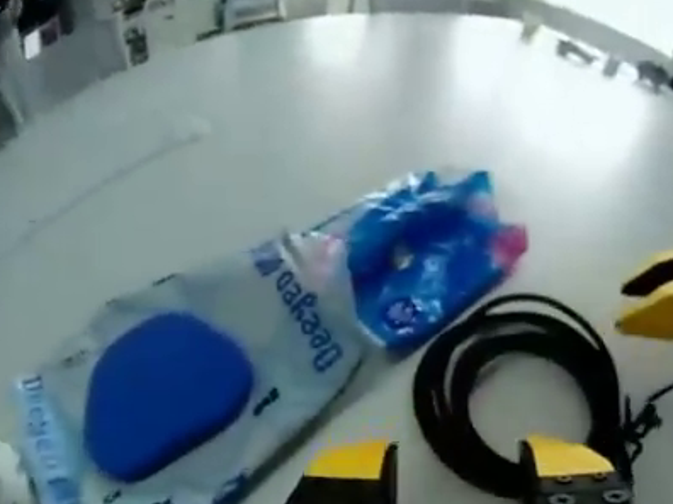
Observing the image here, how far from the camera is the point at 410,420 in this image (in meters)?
0.16

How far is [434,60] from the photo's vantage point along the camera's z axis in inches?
21.94

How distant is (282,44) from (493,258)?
0.64m

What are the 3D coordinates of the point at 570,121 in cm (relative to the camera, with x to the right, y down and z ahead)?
(30.9, -19.7, 40.6)

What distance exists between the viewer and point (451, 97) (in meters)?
0.43

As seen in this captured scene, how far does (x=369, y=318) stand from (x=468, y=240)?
3.52 inches

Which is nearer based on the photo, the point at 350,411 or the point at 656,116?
the point at 350,411

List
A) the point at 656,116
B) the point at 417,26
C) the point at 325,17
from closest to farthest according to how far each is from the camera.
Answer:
1. the point at 656,116
2. the point at 417,26
3. the point at 325,17

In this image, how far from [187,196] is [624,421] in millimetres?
355

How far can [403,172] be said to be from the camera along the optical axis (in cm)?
29.8

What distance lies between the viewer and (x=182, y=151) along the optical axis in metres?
0.35

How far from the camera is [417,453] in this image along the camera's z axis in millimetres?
145

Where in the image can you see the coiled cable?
(524, 387)

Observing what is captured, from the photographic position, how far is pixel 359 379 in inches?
6.84

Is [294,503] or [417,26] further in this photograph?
[417,26]

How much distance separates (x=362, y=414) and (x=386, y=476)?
83 mm

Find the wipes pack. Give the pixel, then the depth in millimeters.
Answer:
(184, 394), 159 millimeters

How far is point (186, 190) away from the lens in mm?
299

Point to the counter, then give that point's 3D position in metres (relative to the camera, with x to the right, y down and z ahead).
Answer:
[294,111], at (-0.056, -0.160, 0.394)

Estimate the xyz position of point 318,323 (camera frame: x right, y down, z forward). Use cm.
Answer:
(-0.9, 3.4, 17.4)
